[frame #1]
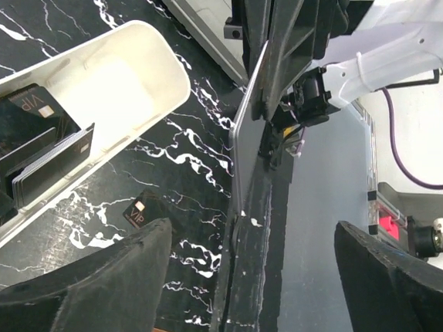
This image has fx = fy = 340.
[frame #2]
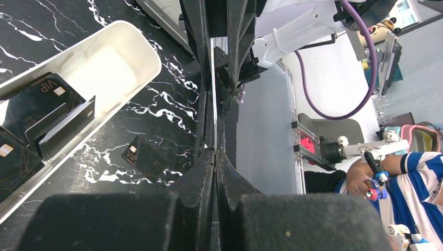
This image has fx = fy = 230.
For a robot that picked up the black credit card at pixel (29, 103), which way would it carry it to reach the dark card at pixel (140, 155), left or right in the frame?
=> right
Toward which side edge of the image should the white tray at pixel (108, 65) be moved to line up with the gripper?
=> right
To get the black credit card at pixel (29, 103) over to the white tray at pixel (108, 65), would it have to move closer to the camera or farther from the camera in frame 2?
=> farther
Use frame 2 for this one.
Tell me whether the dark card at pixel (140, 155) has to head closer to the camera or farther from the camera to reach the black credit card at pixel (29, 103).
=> closer
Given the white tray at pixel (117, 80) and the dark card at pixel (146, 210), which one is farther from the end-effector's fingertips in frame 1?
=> the white tray
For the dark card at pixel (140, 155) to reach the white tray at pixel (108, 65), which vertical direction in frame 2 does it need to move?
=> up
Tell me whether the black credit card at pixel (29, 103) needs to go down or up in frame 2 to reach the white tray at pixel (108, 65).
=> up
